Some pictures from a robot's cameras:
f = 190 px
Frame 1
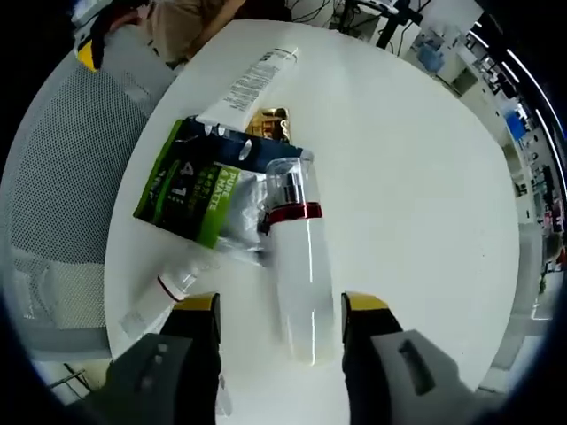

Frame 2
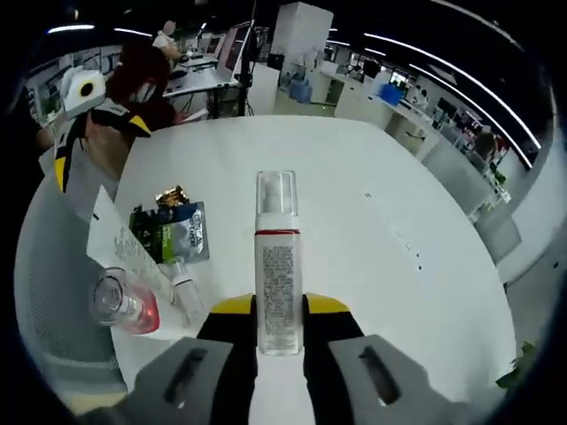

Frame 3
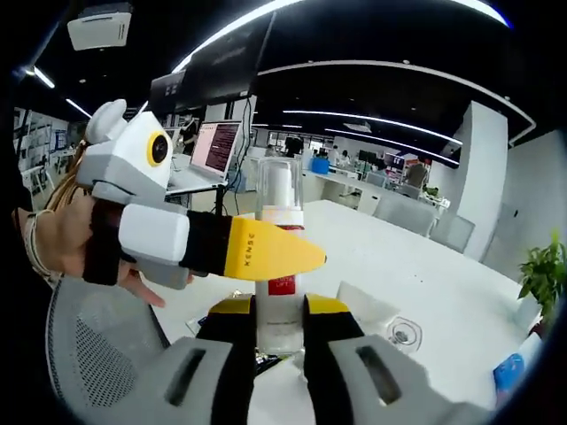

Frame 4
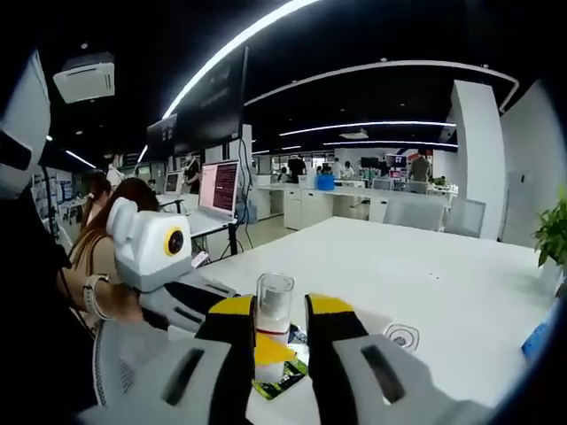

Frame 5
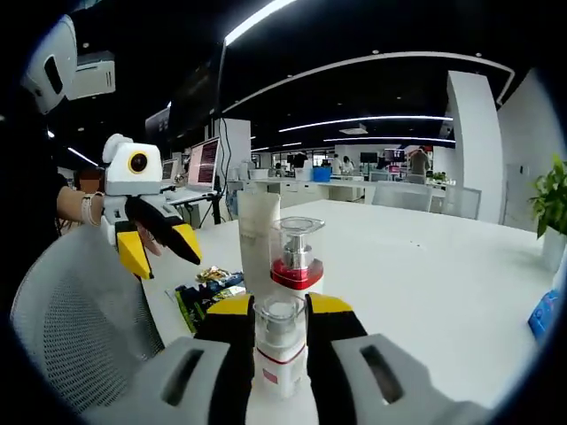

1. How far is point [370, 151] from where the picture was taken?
498.4 cm.
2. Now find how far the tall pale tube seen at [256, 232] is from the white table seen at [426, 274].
37.2 cm.
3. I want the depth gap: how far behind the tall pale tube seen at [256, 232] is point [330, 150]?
529.6 cm.
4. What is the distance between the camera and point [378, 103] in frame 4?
298.2 cm.
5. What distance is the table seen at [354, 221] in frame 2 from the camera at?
37.3 cm.
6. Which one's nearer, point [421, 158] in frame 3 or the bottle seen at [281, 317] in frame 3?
The bottle seen at [281, 317] in frame 3.
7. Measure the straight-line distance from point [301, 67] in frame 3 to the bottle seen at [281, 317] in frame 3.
369.2 cm.
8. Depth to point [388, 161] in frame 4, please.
434.6 cm.
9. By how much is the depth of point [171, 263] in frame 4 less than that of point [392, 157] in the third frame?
410.3 cm.
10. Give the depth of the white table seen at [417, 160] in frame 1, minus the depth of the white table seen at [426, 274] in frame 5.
-9.3 cm.
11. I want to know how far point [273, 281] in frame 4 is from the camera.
13.4 cm.
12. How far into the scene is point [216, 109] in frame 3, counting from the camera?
387.3 cm.
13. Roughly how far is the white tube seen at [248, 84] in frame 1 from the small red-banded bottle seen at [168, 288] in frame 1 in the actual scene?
21.6 cm.
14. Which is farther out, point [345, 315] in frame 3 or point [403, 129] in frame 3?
Point [403, 129] in frame 3.
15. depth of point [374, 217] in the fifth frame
77.3 cm.
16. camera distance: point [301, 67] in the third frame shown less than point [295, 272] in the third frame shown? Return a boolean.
False
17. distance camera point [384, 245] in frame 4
72.2 cm.
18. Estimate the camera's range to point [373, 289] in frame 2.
27.8 cm.
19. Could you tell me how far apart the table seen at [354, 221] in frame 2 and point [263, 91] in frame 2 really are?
196.5 cm.
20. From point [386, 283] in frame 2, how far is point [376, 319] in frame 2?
7.4 cm.
